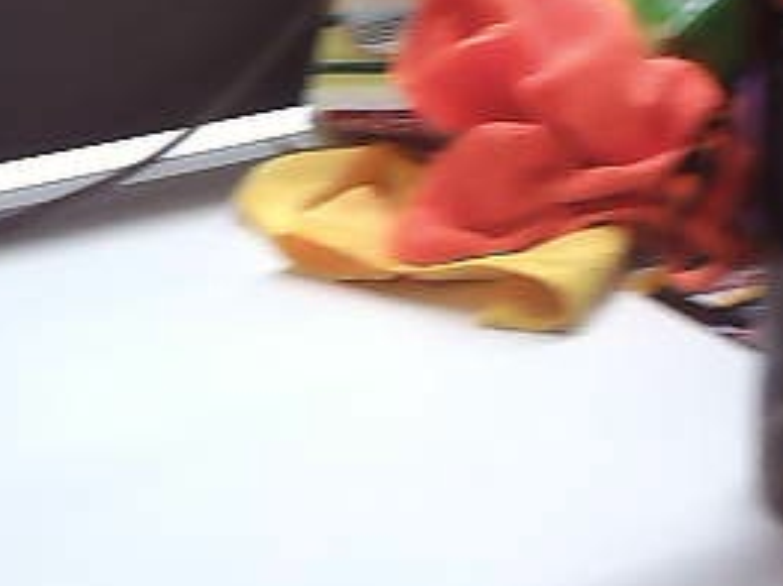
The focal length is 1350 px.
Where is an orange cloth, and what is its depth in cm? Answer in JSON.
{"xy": [576, 129], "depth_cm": 64.3}
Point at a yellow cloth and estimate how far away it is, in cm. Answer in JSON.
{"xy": [326, 206], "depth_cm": 70.7}
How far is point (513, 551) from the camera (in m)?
0.441
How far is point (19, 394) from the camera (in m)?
0.585
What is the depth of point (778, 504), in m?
0.438
